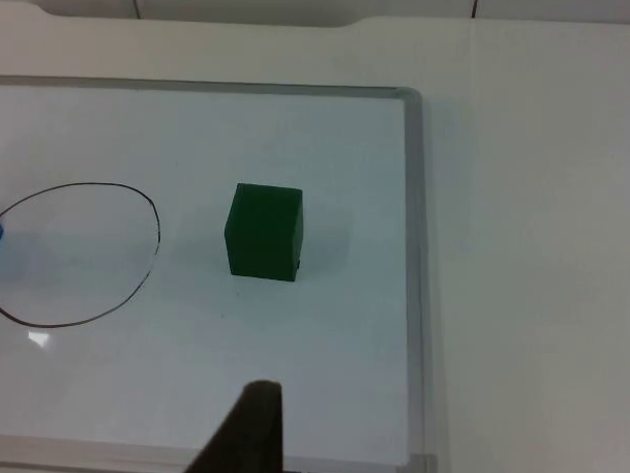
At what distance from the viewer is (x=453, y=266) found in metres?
0.481

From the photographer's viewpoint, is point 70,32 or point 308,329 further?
point 70,32

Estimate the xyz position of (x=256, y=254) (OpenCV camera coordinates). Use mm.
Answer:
(-42, 13, 450)

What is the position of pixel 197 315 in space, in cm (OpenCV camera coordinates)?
(-8.5, 5.7, 45.4)

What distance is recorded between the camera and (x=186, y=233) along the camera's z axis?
19.95 inches

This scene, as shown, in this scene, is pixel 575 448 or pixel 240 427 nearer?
pixel 240 427

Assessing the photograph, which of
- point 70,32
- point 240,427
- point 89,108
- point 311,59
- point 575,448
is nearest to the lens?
point 240,427

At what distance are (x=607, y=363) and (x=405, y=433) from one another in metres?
0.147

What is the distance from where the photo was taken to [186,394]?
412 mm

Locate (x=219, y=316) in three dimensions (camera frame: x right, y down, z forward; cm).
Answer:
(-6.9, 5.8, 45.2)

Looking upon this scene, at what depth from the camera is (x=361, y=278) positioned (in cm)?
47.1

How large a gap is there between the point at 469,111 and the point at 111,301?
36.7 cm

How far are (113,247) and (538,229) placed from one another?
336 millimetres

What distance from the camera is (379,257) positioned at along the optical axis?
48.5cm

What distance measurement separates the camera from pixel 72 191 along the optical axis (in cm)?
54.3

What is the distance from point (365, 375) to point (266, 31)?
0.440m

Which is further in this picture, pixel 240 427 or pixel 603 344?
pixel 603 344

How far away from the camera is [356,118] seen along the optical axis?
1.956 feet

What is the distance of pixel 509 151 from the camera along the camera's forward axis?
56.4cm

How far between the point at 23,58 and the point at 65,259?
31.0 cm

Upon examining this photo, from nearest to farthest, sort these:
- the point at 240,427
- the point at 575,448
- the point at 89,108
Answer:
1. the point at 240,427
2. the point at 575,448
3. the point at 89,108

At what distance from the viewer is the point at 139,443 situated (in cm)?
39.1

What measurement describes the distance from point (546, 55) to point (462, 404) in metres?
0.412
